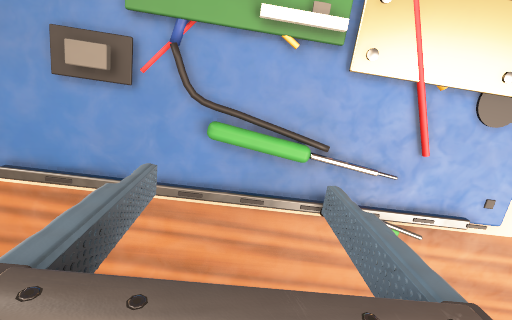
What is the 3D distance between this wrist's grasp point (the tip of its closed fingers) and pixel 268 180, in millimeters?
202

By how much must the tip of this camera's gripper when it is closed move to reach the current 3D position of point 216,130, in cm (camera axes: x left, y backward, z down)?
(4.3, -15.4, -6.2)

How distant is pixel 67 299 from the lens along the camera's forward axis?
0.062 m

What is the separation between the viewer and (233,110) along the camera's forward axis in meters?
0.369

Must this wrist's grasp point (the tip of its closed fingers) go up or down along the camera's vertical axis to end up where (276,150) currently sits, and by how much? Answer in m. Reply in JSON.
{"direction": "up", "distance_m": 0.036}

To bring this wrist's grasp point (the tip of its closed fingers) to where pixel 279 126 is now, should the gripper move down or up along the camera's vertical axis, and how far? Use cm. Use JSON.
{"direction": "up", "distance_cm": 7.0}

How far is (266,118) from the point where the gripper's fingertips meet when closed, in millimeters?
196

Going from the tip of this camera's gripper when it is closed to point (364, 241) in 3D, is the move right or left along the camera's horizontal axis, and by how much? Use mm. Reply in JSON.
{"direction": "right", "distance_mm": 68}

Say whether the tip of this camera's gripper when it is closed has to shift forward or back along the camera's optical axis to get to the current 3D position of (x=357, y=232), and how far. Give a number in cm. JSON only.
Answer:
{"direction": "back", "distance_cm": 5.3}

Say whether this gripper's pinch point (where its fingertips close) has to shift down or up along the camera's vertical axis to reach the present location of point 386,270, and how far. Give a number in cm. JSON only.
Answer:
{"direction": "down", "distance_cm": 2.8}

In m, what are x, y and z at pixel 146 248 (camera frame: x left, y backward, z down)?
(0.184, -0.453, 0.149)

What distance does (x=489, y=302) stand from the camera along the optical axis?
20.59 inches

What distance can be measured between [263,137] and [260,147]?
14 millimetres

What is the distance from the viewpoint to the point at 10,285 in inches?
2.49

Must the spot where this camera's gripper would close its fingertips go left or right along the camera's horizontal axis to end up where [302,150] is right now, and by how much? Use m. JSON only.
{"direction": "right", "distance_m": 0.075}

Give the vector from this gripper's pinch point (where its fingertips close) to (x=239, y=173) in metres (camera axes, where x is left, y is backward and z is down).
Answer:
(0.015, -0.195, -0.003)

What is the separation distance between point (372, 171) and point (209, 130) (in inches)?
9.63

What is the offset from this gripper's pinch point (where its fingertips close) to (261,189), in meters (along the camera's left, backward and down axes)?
(-0.018, -0.203, 0.022)

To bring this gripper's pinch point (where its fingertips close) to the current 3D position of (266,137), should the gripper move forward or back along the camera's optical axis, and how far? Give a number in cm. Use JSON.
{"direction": "forward", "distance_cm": 16.4}
